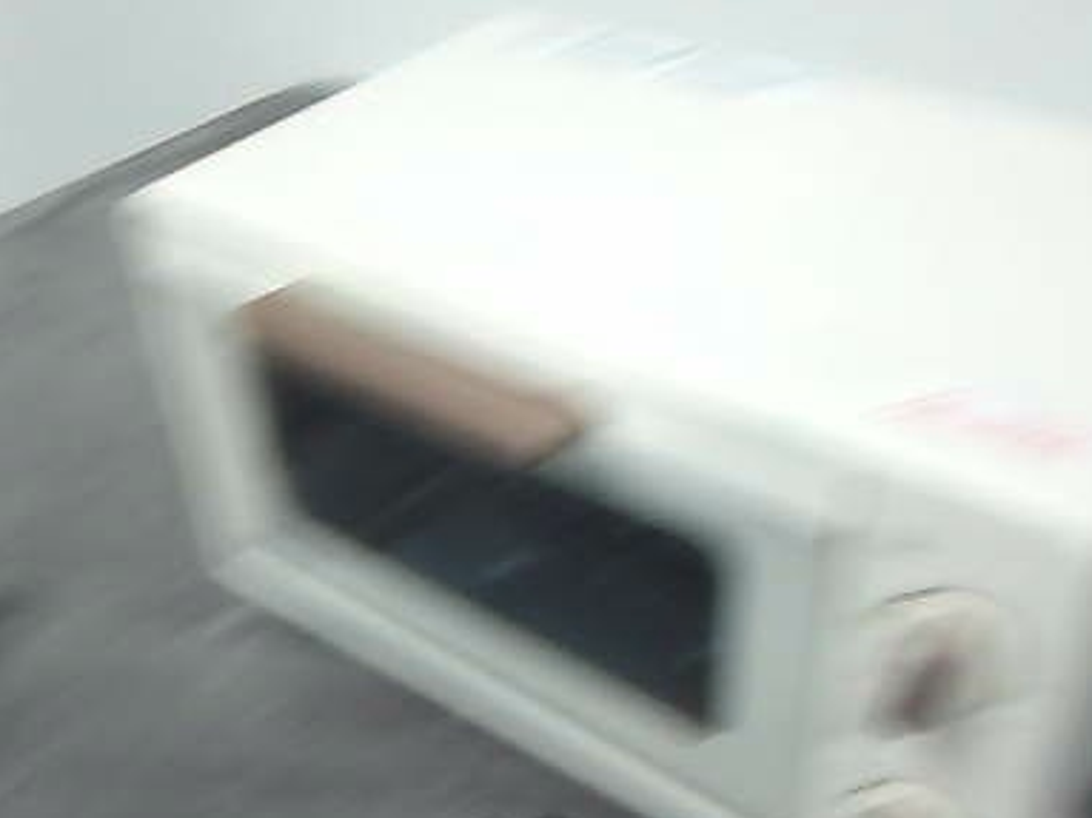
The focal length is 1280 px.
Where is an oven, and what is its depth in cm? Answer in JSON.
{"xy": [722, 448], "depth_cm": 35.3}
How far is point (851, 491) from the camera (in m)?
0.331
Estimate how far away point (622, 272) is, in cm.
40.2
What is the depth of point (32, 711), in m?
0.559
